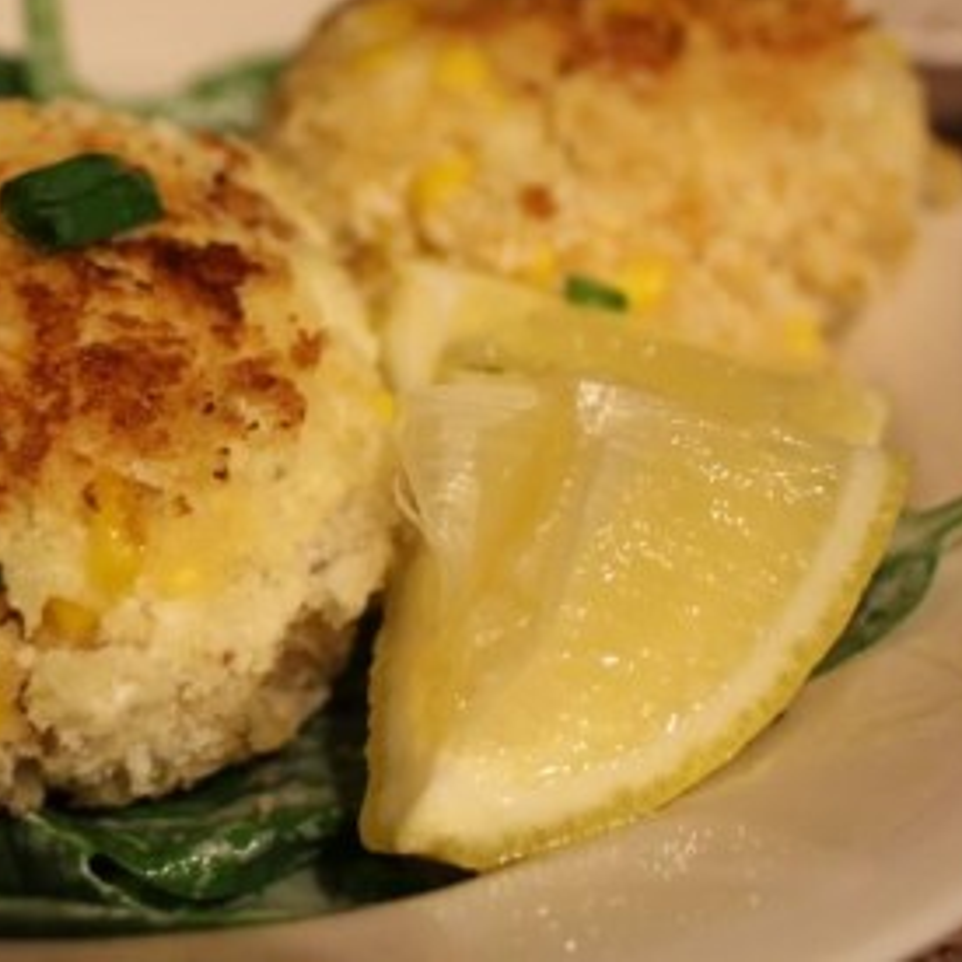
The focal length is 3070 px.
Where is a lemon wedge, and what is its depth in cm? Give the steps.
Pixel: (606, 582)
Opposite edges: (383, 848), (774, 372)
Size in pixels = sqrt((774 - 383)**2 + (848 - 372)**2) = 616 px
Real size ~ 5.1 cm
Distance = focal length * real size / size in pixels = 3070 * 5.1 / 616 = 25.4 cm
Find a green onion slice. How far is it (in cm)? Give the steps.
Pixel: (78, 201)
Opposite edges: (1, 208), (159, 194)
Size in pixels = sqrt((159 - 1)**2 + (208 - 194)**2) = 159 px
Real size ~ 1.4 cm
Distance = focal length * real size / size in pixels = 3070 * 1.4 / 159 = 27.0 cm
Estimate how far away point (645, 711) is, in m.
0.246
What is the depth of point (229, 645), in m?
0.255
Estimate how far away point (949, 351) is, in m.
0.315
